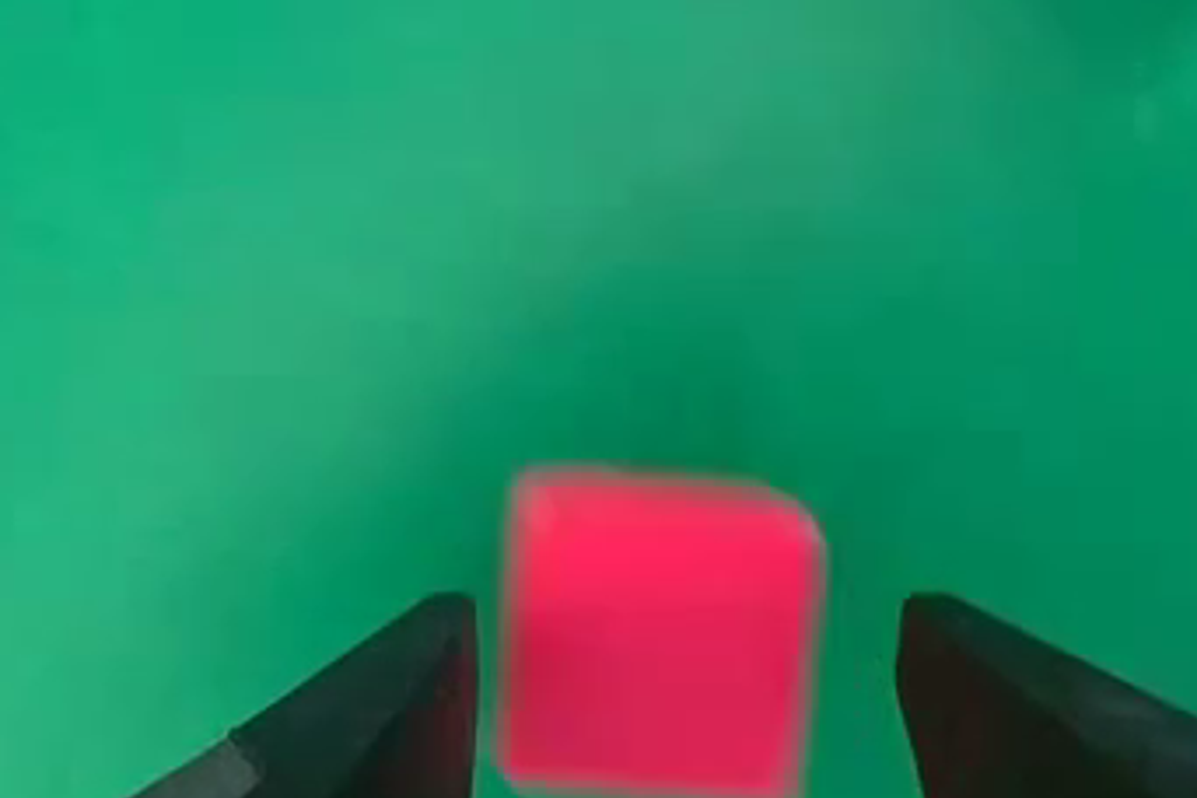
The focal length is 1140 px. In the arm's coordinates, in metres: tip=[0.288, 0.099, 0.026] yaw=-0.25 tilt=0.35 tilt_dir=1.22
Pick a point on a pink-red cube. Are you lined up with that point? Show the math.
Pink-red cube: pixel (652, 638)
Spot straight below the gripper: (659, 612)
Gap right in the picture ~ -0.001 m
Gap up in the picture ~ -0.003 m
Picture right, in the arm's axes = (cos(yaw), sin(yaw)) = (cos(-0.25), sin(-0.25)) = (0.969, -0.247)
Picture up, in the arm's axes = (-sin(yaw), cos(yaw)) = (0.247, 0.969)
Move = gap right * picture right + gap up * picture up = -0.001 * (0.969, -0.247) + (-0.003) * (0.247, 0.969) = (-0.002, -0.003) m
Target = tip + move = (0.288, 0.099) + (-0.002, -0.003) = (0.286, 0.096) m
Distance to move = sqrt((-0.002)**2 + (-0.003)**2) = 0.004 m
Lined up (within 0.02 m)? 0.004 < 0.02, so yes
